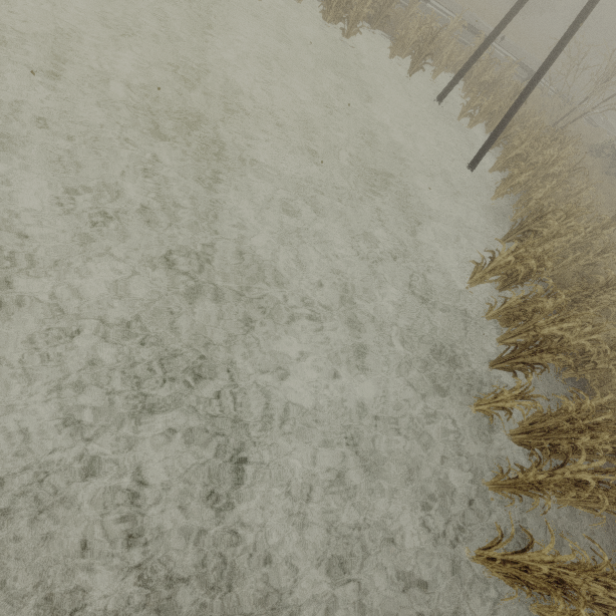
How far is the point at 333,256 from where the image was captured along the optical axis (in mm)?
6718

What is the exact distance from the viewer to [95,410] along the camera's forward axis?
387 cm

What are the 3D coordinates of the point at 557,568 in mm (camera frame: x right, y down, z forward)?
(2985, 3109, 3871)

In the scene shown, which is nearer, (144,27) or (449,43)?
(144,27)

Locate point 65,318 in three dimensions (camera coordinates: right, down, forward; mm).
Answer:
(-3139, 132, 4179)

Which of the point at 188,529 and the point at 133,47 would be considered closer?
the point at 188,529

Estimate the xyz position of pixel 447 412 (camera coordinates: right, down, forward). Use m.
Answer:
(2.65, 1.98, 6.09)

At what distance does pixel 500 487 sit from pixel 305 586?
3.58m

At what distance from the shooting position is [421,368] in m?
6.31

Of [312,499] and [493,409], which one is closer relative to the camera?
[312,499]

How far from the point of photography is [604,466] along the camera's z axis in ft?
23.8

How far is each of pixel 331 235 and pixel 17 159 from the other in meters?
5.42

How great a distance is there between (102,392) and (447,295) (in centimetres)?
711

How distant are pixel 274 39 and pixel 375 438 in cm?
1181

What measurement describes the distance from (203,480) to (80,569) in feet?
4.34

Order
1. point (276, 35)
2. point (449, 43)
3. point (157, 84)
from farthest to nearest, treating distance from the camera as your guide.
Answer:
point (449, 43), point (276, 35), point (157, 84)

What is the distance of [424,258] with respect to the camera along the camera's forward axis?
315 inches

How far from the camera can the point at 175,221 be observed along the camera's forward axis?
5528 millimetres

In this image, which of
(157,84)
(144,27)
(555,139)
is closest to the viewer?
(157,84)

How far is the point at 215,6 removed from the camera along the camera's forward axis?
370 inches

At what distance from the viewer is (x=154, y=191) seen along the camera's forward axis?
5631 mm

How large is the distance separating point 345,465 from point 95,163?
251 inches

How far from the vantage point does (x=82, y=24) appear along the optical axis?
6.79 m
